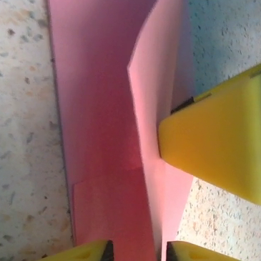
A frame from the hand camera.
- lateral gap from the fingertips to the sheet at (96, 88) (cm; count right as positive): -1.6
- vertical fingertip jog to the sheet at (96, 88) in wrist frame (cm; count up as positive): +4.7
- approach-axis distance from fingertips to the sheet at (96, 88) (cm): 3.5
